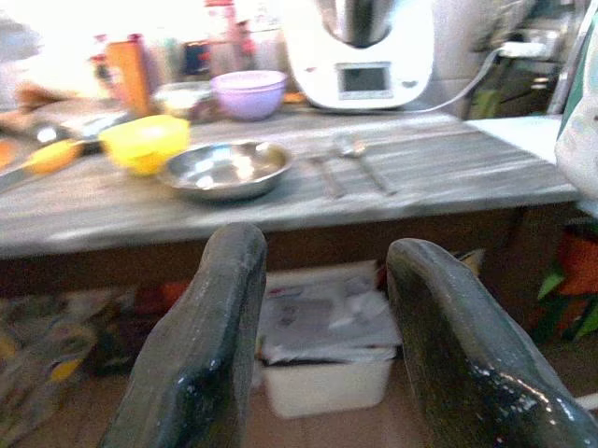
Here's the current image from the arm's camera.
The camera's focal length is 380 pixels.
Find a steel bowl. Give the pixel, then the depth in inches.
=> (221, 168), 18.5 inches
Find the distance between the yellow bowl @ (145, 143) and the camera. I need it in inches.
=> 18.0
